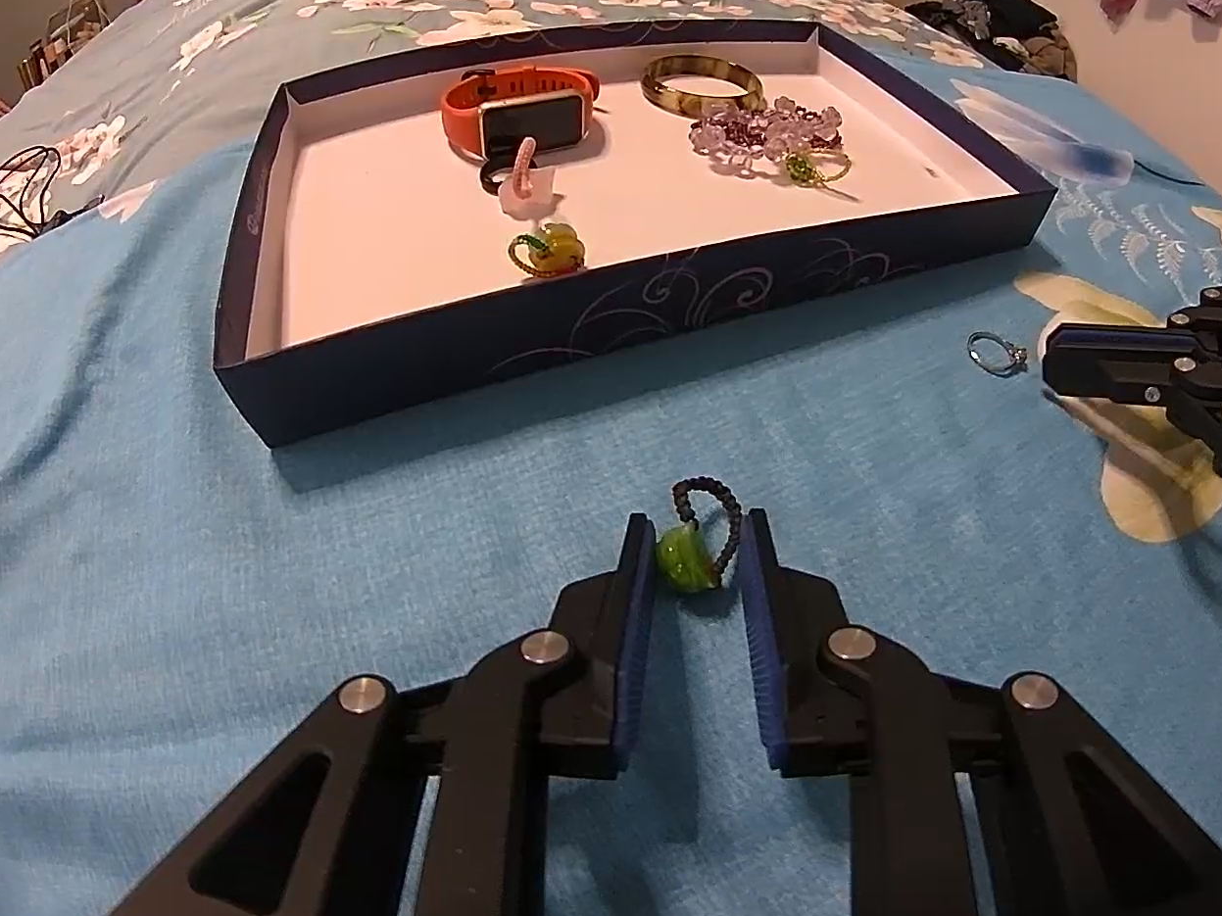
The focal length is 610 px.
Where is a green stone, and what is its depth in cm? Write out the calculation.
Location: (684, 560)
Opposite edges: (673, 527), (695, 592)
Size in pixels = sqrt((695 - 673)^2 + (592 - 527)^2) = 69 px
Physical size: about 1.5 cm
Distance from the camera = focal length * physical size / size in pixels = 610 * 1.5 / 69 = 13.3 cm
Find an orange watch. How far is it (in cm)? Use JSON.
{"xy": [493, 110], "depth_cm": 20.4}
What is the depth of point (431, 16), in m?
0.463
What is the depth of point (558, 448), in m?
0.146
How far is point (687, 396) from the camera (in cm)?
16.2
